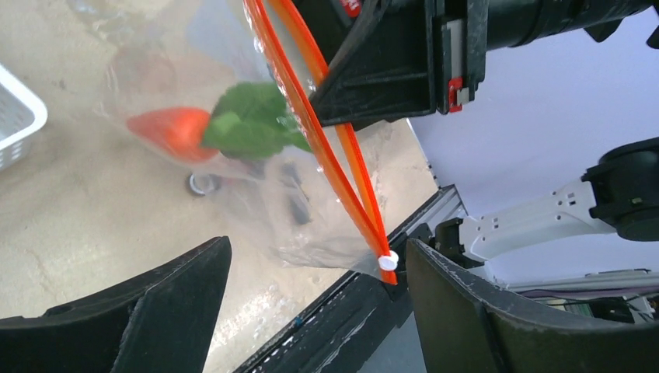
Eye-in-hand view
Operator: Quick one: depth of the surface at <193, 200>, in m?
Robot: around 0.414 m
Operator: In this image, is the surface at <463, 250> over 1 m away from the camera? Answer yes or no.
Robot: no
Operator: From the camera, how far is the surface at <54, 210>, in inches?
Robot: around 12.6 in
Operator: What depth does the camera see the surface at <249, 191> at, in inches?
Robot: around 18.4 in
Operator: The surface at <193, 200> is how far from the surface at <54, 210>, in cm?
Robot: around 13.5 cm
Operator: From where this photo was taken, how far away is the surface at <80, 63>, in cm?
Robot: around 37.1 cm
